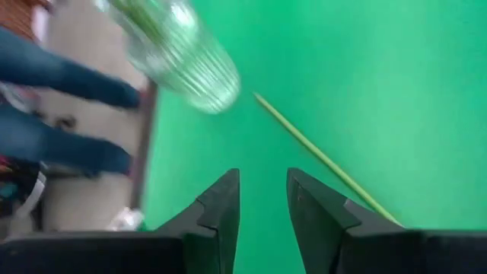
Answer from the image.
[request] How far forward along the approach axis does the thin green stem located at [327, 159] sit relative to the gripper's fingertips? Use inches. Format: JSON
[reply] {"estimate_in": 3.6}
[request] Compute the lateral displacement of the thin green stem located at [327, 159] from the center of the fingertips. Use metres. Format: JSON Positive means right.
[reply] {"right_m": 0.061}
